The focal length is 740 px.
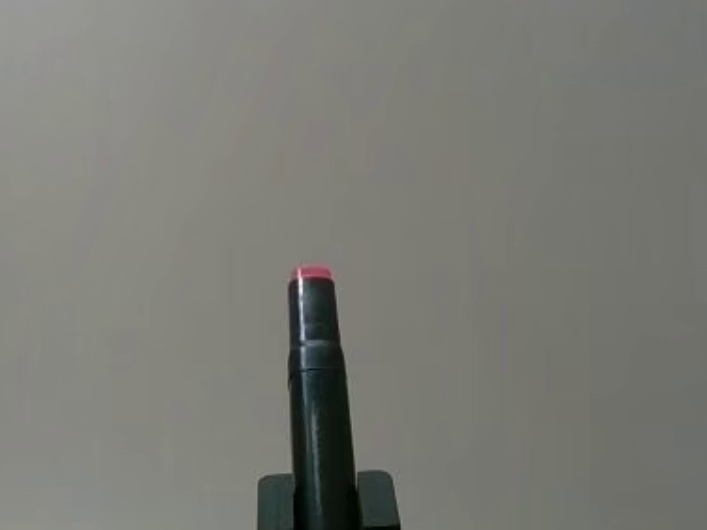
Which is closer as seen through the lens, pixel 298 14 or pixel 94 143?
pixel 298 14

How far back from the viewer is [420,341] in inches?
11.53

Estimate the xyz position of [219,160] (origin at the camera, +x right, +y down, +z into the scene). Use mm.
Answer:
(-66, -51, 362)

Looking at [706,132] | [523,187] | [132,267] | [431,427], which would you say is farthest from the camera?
[132,267]

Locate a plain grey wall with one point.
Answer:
(557, 106)

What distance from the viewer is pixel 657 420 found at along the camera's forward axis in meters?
0.235

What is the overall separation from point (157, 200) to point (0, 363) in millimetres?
242

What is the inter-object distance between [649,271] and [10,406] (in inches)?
18.95

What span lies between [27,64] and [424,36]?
30.8 cm

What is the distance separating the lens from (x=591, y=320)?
24.5cm

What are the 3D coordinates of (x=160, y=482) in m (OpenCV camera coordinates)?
(-0.114, 0.129, 0.430)

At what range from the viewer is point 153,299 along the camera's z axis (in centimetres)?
41.5

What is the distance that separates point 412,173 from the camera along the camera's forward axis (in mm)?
287

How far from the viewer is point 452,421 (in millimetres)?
288

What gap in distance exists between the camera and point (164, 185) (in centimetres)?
39.3

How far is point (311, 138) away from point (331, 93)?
2.2 centimetres

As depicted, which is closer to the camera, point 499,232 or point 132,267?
point 499,232

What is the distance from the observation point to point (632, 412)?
240 mm
